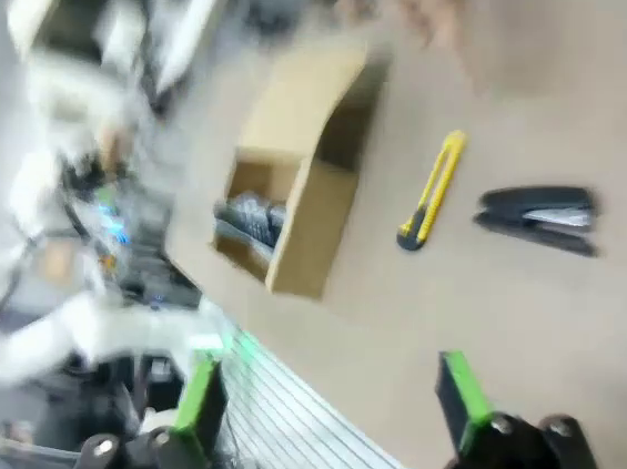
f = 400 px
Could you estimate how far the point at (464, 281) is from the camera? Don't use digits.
Thirty-nine centimetres.
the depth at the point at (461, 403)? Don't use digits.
Ten centimetres.
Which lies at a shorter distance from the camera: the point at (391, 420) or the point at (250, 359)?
The point at (391, 420).
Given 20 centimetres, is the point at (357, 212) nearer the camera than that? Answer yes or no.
No.
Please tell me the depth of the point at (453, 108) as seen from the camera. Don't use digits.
Forty-four centimetres.
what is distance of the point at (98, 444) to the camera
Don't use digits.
Nine centimetres.
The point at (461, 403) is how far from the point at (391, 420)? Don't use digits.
Thirty-six centimetres.
